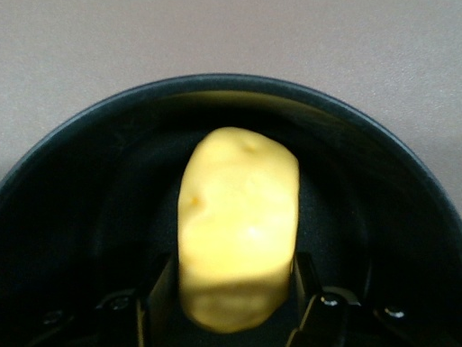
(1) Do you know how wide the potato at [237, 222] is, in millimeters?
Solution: ~47mm
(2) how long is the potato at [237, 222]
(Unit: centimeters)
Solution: ~8.1cm
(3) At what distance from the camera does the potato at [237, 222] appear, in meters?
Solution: ~0.135m
